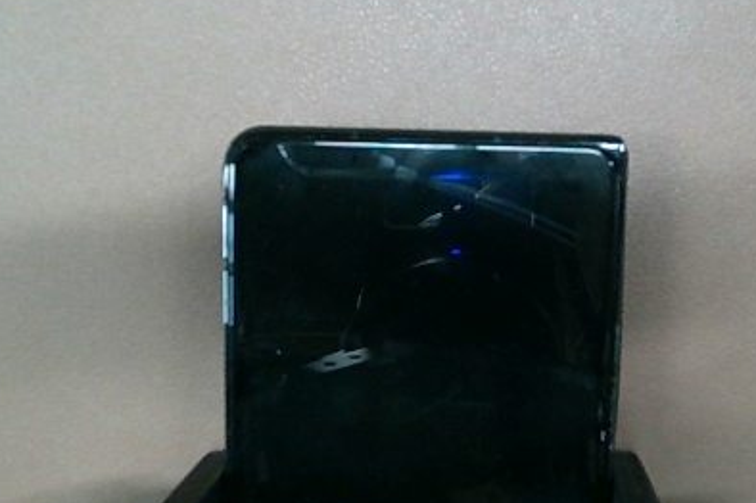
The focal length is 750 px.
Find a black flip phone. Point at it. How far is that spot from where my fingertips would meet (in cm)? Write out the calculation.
Where the fingertips would meet: pixel (419, 479), depth: about 16.4 cm
Black flip phone: pixel (425, 281), depth: about 12.8 cm
Ahead = object depth - fingertip depth = 12.8 - 16.4 = -3.6 cm
Right of the fingertips: about 0.3 cm
Down from the fingertips: about -4.8 cm
Straight-line distance = sqrt(ahead^2 + right^2 + down^2) = sqrt((-3.6)^2 + 0.3^2 + (-4.8)^2) = 6.0 cm
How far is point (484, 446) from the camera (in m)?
0.132
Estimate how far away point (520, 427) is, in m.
0.132
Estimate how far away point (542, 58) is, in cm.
13.6
